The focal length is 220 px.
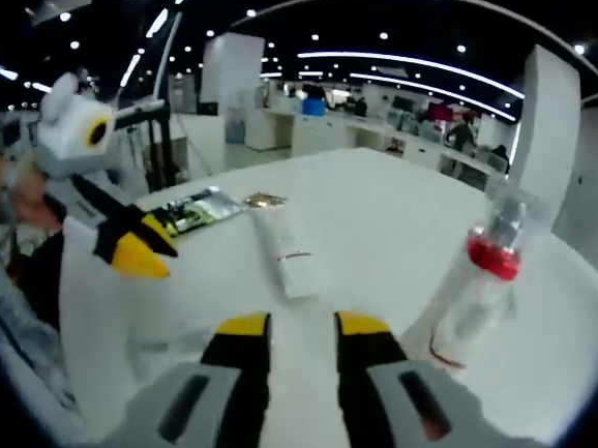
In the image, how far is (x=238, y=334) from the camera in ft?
0.283

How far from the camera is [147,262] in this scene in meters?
0.137

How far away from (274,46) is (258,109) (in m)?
2.547

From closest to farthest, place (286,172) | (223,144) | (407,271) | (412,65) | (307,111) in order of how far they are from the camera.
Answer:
(407,271) < (286,172) < (223,144) < (307,111) < (412,65)

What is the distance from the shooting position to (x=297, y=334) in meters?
0.179

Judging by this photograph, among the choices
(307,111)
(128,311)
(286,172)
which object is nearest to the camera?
(128,311)

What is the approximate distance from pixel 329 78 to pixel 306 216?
566.8 centimetres

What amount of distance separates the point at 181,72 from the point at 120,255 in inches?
206.00

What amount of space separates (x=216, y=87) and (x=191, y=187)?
3.992 meters

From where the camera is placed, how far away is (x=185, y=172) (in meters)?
1.803

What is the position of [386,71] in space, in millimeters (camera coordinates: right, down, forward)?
(2116, -3699, 4012)

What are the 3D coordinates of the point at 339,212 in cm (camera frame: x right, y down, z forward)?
(7.4, -2.1, 38.8)

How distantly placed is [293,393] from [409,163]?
962 millimetres

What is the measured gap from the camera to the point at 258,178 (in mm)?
497

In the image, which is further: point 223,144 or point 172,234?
point 223,144

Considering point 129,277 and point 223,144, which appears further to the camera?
point 223,144

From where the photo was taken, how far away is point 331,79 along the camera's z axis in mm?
4594

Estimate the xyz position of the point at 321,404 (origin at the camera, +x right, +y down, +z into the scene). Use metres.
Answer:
(0.016, 0.138, 0.123)

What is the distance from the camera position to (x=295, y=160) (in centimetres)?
65.0

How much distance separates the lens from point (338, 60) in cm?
427.0

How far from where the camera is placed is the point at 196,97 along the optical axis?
3698 millimetres

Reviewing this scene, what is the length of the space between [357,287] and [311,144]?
9.286 feet

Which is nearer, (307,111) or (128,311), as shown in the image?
(128,311)
